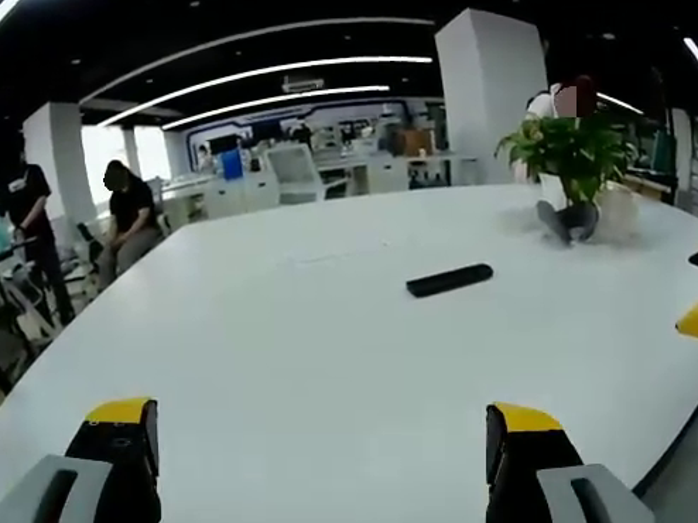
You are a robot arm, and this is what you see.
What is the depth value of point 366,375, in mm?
The camera is 298 mm from point 366,375.
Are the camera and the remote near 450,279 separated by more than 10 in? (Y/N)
Y
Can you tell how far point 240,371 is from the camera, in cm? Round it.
32 cm or so.
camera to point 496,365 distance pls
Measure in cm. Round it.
28 cm, roughly.
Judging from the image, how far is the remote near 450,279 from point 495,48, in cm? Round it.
About 332 cm, straight-line.
